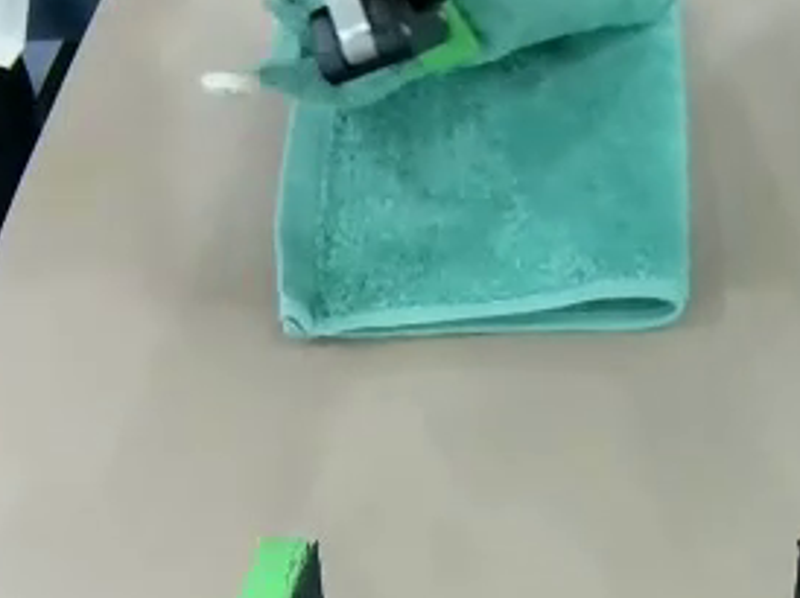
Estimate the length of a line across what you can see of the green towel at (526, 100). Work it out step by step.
Real size ≈ 17.4 cm
Opposite edges: (294, 109), (685, 94)
Size in the image = √((685 − 294)² + (109 − 94)²) = 391 px
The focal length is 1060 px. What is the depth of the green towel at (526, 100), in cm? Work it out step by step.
Depth = focal length × real size / size in the image = 1060 × 17.4 / 391 = 47.2 cm
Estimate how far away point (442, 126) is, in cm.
45.9
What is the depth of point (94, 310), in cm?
44.1
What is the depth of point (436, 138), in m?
0.457
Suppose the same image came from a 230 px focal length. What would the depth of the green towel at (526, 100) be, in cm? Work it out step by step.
Depth = focal length × real size / size in the image = 230 × 17.4 / 391 = 10.2 cm
